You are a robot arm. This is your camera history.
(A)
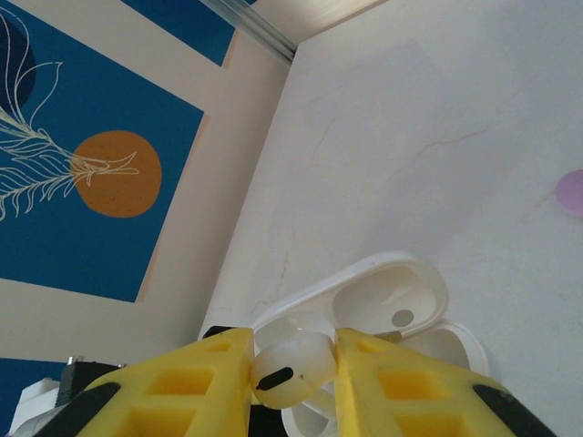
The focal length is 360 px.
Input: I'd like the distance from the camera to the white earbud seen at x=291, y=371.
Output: 7.9 centimeters
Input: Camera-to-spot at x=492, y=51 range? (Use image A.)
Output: 43.3 centimeters
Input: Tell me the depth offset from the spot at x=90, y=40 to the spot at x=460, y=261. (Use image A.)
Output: -24.0 centimeters
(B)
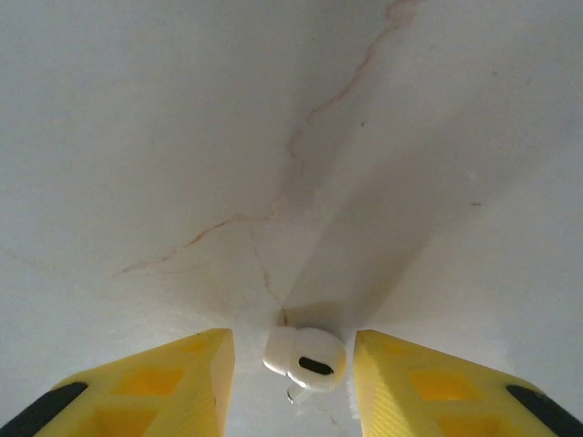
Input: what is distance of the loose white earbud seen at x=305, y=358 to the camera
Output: 9.1 centimeters
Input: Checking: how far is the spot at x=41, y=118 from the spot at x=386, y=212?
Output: 7.2 centimeters
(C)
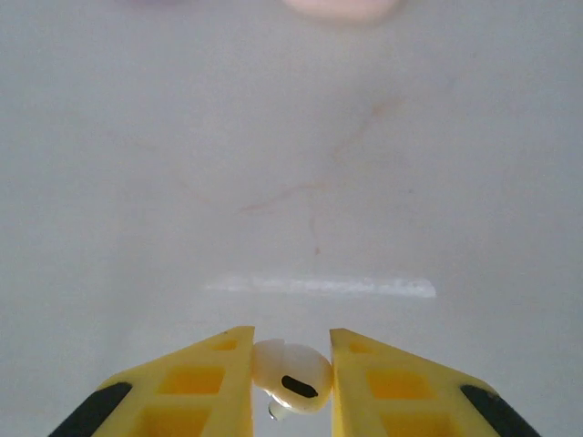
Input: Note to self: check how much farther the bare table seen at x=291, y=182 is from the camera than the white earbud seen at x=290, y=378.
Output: 9.7 centimeters
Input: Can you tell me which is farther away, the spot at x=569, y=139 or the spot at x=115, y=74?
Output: the spot at x=115, y=74
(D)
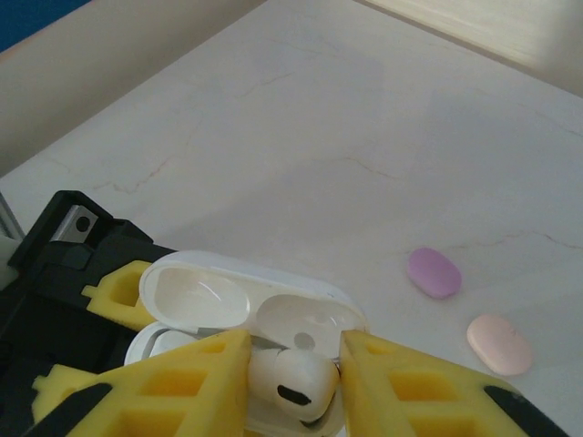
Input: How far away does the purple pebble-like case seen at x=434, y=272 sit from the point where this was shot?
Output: 38.7 centimeters
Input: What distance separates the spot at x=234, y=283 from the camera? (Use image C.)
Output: 20.7 centimeters
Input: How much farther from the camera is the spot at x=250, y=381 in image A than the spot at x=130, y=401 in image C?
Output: 2.5 centimeters
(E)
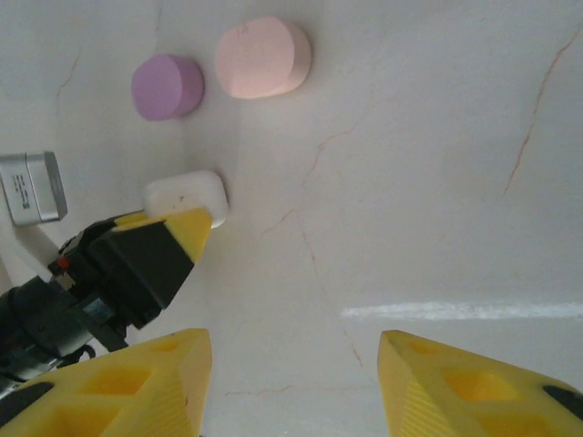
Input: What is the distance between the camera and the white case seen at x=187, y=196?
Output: 25.4 centimeters
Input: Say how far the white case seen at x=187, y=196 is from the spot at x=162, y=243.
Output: 4.1 centimeters
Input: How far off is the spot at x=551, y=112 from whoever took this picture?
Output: 15.4 centimeters
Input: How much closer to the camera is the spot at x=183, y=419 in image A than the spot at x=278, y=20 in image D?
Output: 63.6 centimeters
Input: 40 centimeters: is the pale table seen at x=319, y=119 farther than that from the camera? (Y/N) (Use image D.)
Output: Y
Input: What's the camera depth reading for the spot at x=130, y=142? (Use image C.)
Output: 19.4 centimeters
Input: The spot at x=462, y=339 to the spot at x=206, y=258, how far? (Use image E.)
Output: 20.6 centimeters
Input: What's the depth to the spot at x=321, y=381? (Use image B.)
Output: 9.0 centimeters
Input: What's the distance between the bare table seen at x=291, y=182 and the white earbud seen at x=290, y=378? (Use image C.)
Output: 11.2 centimeters
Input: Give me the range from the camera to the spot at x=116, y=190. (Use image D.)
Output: 53.8 centimeters
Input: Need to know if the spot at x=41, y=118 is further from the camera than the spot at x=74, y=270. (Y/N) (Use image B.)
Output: N
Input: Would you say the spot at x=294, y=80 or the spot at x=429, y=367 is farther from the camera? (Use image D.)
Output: the spot at x=294, y=80
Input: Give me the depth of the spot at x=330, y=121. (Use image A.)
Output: 63.2 centimeters
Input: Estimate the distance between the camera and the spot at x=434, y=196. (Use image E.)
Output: 19.1 centimeters
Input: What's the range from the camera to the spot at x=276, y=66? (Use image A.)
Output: 86.0 centimeters
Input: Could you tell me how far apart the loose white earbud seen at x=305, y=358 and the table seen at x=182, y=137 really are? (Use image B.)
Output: 6.1 centimeters
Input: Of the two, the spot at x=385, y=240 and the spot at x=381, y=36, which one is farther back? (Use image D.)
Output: the spot at x=381, y=36
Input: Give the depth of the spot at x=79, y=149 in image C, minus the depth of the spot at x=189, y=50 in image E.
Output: -5.7 centimeters
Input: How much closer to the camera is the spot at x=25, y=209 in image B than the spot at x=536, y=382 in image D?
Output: 26.4 centimeters
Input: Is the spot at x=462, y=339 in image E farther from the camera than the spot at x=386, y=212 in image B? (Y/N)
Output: Y
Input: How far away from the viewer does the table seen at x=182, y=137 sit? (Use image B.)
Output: 6.9 centimeters
